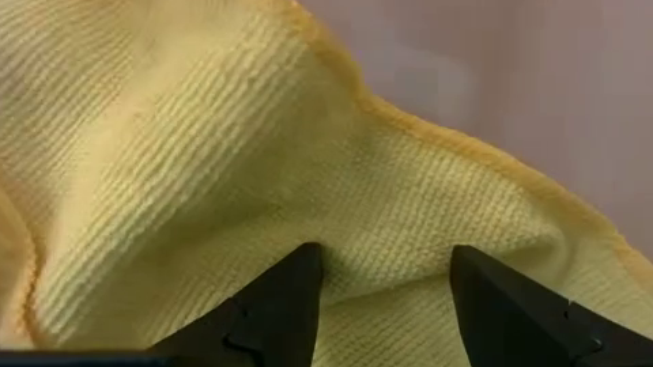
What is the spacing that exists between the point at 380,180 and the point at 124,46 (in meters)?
0.069

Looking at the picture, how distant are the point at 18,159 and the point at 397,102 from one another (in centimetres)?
9.0

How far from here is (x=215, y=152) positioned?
93 mm

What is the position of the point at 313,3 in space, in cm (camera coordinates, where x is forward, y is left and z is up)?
(11.0, 0.3, 4.5)

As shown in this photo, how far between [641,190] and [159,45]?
0.415 ft

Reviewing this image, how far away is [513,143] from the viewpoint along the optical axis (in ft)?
0.359

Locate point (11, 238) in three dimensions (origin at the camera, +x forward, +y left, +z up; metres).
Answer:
(0.105, 0.072, -0.013)

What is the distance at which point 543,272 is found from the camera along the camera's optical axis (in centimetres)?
10.7

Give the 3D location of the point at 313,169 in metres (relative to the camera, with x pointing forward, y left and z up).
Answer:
(0.104, 0.003, 0.003)

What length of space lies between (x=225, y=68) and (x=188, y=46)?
1.4 cm

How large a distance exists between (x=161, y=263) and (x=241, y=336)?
43 millimetres

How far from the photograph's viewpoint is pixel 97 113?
10.6 cm

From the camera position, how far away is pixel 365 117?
0.344 feet

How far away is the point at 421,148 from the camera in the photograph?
106mm

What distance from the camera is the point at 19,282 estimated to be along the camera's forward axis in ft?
0.341

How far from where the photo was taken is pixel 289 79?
94mm

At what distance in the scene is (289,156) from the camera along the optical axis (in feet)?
0.327
